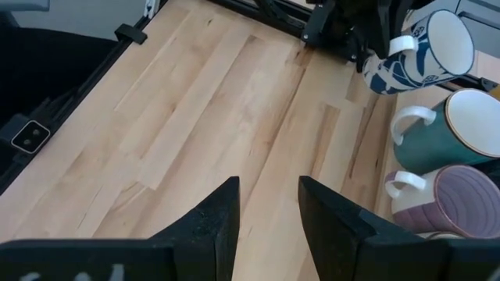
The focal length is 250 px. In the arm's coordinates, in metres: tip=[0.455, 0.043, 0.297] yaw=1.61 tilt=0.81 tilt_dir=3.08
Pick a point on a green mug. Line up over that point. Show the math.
Green mug: pixel (451, 137)
Where the gripper would land: (232, 238)
Error right in the picture ≈ 0.255 m
Error up in the picture ≈ 0.106 m
Picture right, in the arm's axes = (cos(yaw), sin(yaw)) = (cos(1.61), sin(1.61)) = (-0.039, 0.999)
Picture up, in the arm's axes = (-sin(yaw), cos(yaw)) = (-0.999, -0.039)
Move = error right × picture right + error up × picture up = 0.255 × (-0.039, 0.999) + 0.106 × (-0.999, -0.039) = (-0.116, 0.251) m
New position = tip + move = (0.455, 0.043) + (-0.116, 0.251) = (0.339, 0.294) m
Distance to move = √((-0.116)² + 0.251²) = 0.277 m
Lined up already (within 0.02 m)? 0.277 ≥ 0.02, so no
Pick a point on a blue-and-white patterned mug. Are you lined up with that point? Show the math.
Blue-and-white patterned mug: pixel (420, 65)
Where the gripper would land: (232, 238)
Error right in the picture ≈ 0.211 m
Error up in the picture ≈ 0.185 m
Picture right, in the arm's axes = (cos(yaw), sin(yaw)) = (cos(1.61), sin(1.61)) = (-0.039, 0.999)
Picture up, in the arm's axes = (-sin(yaw), cos(yaw)) = (-0.999, -0.039)
Move = error right × picture right + error up × picture up = 0.211 × (-0.039, 0.999) + 0.185 × (-0.999, -0.039) = (-0.193, 0.204) m
New position = tip + move = (0.455, 0.043) + (-0.193, 0.204) = (0.262, 0.247) m
Distance to move = √((-0.193)² + 0.204²) = 0.281 m
Lined up (within 0.02 m)? 0.281 ≥ 0.02, so no
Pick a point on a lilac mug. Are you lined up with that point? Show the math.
Lilac mug: pixel (447, 199)
Where the gripper would land: (232, 238)
Error right in the picture ≈ 0.234 m
Error up in the picture ≈ 0.033 m
Picture right, in the arm's axes = (cos(yaw), sin(yaw)) = (cos(1.61), sin(1.61)) = (-0.039, 0.999)
Picture up, in the arm's axes = (-sin(yaw), cos(yaw)) = (-0.999, -0.039)
Move = error right × picture right + error up × picture up = 0.234 × (-0.039, 0.999) + 0.033 × (-0.999, -0.039) = (-0.042, 0.232) m
New position = tip + move = (0.455, 0.043) + (-0.042, 0.232) = (0.413, 0.275) m
Distance to move = √((-0.042)² + 0.232²) = 0.236 m
Lined up (within 0.02 m)? 0.236 ≥ 0.02, so no
